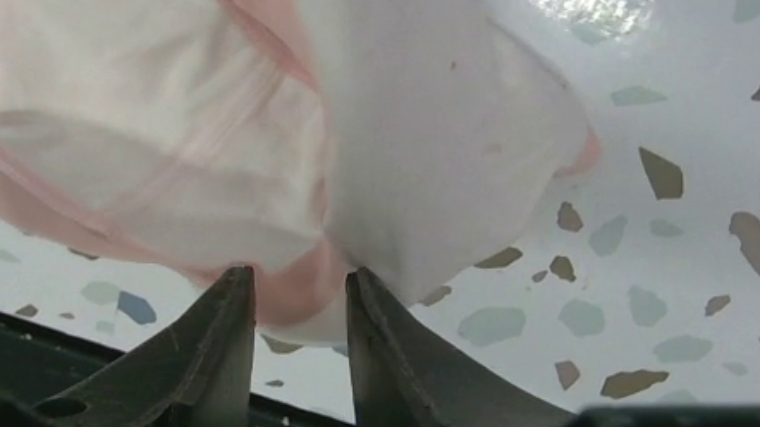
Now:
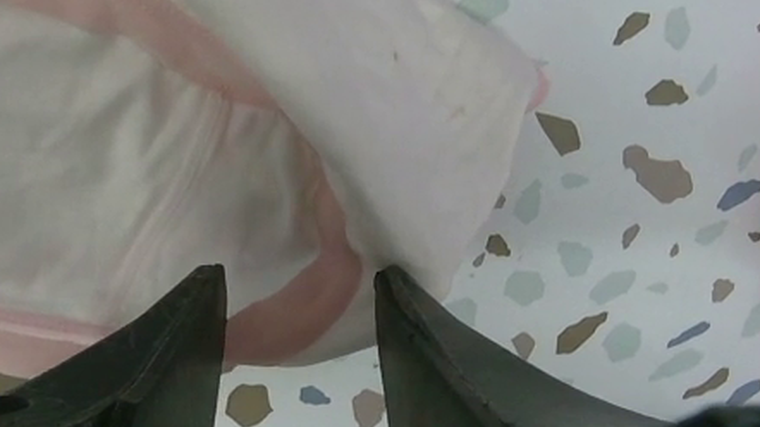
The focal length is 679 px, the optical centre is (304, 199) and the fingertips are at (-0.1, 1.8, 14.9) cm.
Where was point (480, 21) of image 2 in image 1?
[586, 44]
